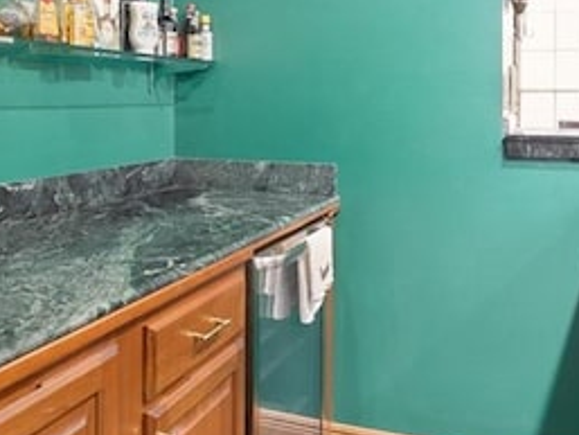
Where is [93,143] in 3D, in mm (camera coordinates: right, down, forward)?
(-577, -228, 1838)

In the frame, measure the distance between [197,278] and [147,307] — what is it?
0.15 metres

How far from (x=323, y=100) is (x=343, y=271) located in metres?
0.57

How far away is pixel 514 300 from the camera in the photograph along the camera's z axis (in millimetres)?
1965

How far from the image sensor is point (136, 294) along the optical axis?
1015mm

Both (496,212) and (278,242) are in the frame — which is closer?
(278,242)

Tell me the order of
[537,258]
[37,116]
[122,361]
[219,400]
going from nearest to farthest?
[122,361]
[219,400]
[37,116]
[537,258]

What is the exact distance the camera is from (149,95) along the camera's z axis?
81.8 inches

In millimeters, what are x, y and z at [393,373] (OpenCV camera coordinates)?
(338, 485, 2116)

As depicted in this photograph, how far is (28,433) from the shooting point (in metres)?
0.87

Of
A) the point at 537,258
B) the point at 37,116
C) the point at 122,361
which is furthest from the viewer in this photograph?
the point at 537,258

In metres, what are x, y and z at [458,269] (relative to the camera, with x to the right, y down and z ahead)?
(0.53, 0.15, 2.00)

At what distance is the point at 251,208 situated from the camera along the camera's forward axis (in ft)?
5.71

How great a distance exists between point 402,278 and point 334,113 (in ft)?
1.89

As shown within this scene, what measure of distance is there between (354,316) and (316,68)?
0.83 metres

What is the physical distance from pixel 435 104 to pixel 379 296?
65 centimetres

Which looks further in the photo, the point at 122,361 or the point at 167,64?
the point at 167,64

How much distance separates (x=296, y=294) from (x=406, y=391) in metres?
0.69

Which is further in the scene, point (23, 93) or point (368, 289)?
point (368, 289)

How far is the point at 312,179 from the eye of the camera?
6.80ft

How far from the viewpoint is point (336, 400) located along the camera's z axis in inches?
86.3

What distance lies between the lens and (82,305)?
94 centimetres

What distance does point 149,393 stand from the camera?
3.70ft
